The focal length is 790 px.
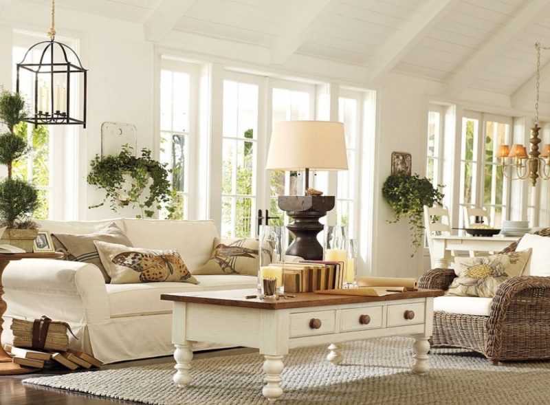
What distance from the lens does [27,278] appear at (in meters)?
4.34

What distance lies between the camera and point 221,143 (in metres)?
7.28

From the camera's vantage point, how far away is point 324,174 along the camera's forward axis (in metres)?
8.27

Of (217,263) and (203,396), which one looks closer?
(203,396)

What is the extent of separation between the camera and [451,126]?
31.2 feet

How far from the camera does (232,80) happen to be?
7.49 metres

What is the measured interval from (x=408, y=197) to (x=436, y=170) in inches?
40.2

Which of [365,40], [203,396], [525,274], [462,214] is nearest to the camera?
[203,396]

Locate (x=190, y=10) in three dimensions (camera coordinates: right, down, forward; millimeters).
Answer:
(-724, -1636, 6766)

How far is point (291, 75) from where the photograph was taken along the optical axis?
7.79 metres

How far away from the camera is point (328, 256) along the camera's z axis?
4.03 m

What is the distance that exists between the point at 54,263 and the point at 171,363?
2.69 feet

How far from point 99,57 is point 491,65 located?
509cm

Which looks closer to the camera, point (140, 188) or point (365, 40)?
point (140, 188)

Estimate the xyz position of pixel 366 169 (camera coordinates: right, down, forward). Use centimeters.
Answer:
(100, -36, 866)

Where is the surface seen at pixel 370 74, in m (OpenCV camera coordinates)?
(1.02, -1.37, 8.49)

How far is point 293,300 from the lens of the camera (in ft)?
10.8

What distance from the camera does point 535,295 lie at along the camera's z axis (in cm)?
448

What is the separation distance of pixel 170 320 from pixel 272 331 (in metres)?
1.53

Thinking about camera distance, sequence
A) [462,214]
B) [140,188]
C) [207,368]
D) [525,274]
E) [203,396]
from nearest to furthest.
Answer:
[203,396]
[207,368]
[525,274]
[140,188]
[462,214]

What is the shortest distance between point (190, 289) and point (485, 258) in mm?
1819

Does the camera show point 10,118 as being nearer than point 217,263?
Yes

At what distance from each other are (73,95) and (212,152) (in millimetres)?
1436
